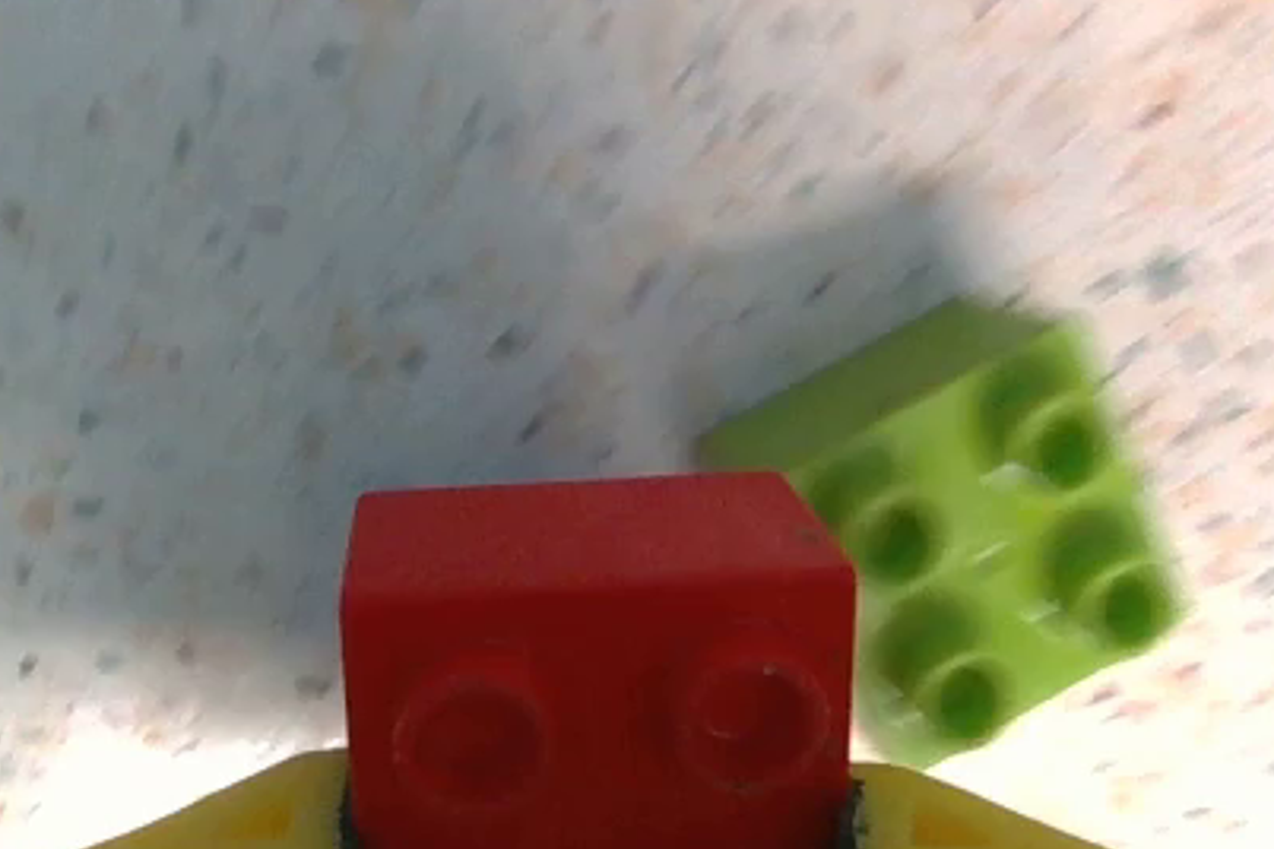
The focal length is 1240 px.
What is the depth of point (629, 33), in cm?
11.2
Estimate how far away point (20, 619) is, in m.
0.111
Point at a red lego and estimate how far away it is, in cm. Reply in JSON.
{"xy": [594, 768], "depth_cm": 7.7}
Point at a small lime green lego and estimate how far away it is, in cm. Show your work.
Location: (984, 527)
Endpoints: (863, 349), (1061, 688)
Apparent size = sqrt((1061 - 863)^2 + (688 - 349)^2) = 393 px
Actual size ≈ 3.5 cm
Distance from the camera = focal length * actual size / apparent size = 1240 * 3.5 / 393 = 11.0 cm
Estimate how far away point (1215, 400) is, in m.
0.130
